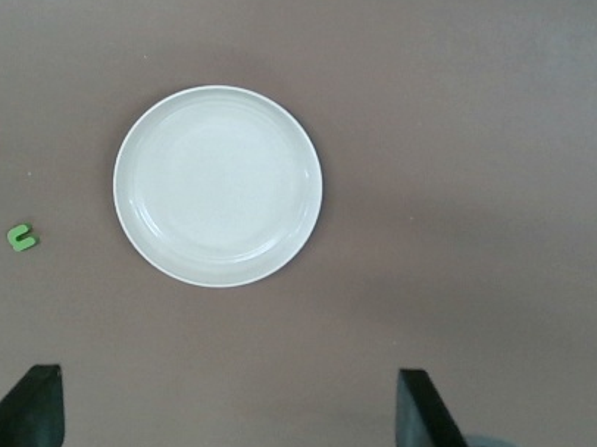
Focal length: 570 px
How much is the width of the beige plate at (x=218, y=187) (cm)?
approx. 20.0 cm

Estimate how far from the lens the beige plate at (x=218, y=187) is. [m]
approx. 0.562 m

